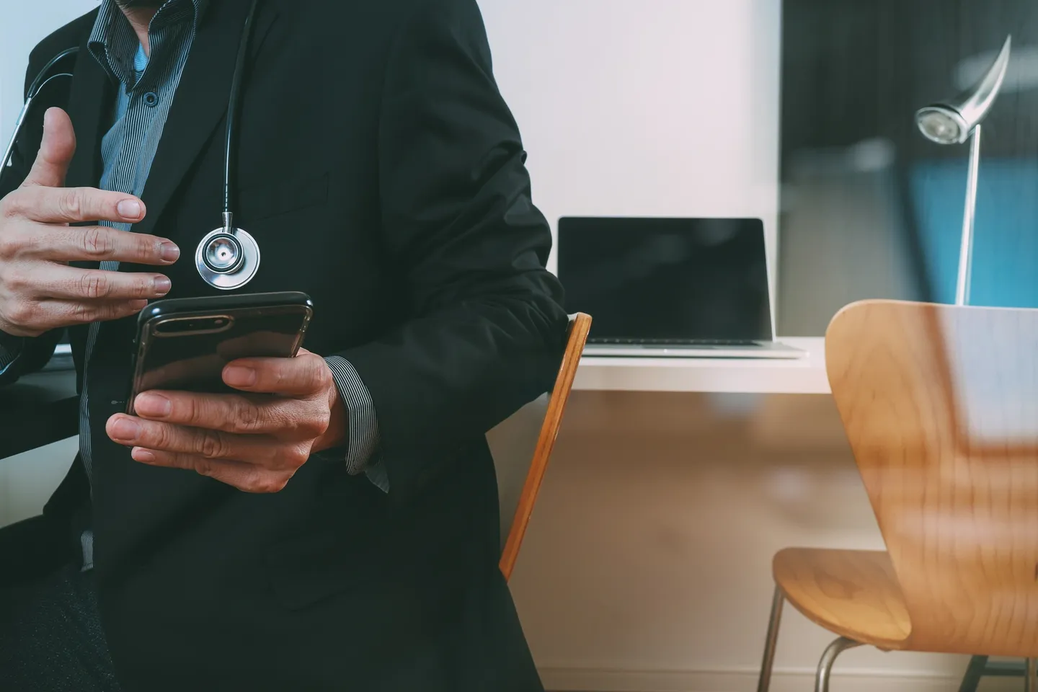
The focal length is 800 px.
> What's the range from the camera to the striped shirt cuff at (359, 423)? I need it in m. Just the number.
0.568
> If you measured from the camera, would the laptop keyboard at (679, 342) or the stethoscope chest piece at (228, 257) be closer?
stethoscope chest piece
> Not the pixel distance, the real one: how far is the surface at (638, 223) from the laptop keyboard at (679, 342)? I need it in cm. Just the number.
20.9
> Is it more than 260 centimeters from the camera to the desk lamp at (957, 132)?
No.
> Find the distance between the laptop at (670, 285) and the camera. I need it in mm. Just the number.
1241
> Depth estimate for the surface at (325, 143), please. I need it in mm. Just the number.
675
